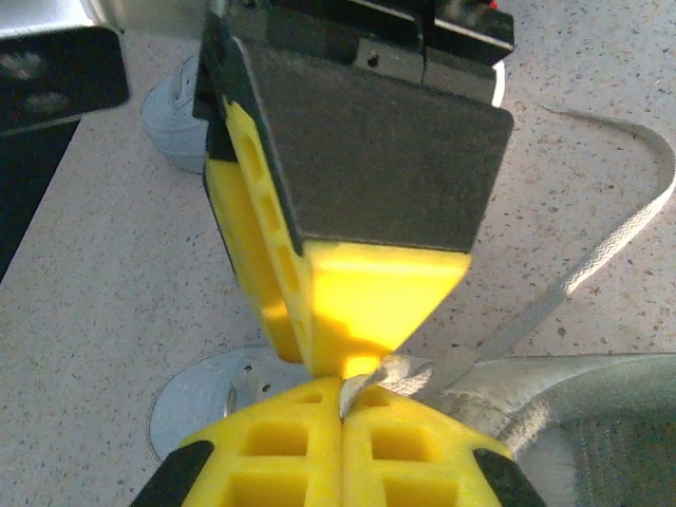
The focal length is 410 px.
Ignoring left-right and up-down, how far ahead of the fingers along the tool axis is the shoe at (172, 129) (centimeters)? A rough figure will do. The shoe at (172, 129) is 25 centimeters ahead.
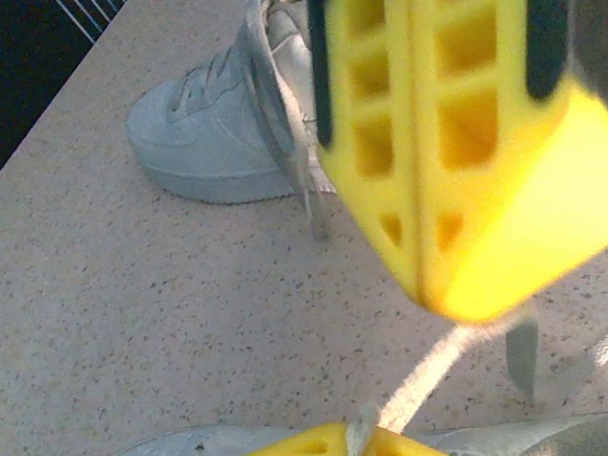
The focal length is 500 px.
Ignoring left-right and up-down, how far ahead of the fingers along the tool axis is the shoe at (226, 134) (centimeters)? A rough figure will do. The shoe at (226, 134) is 21 centimeters ahead.
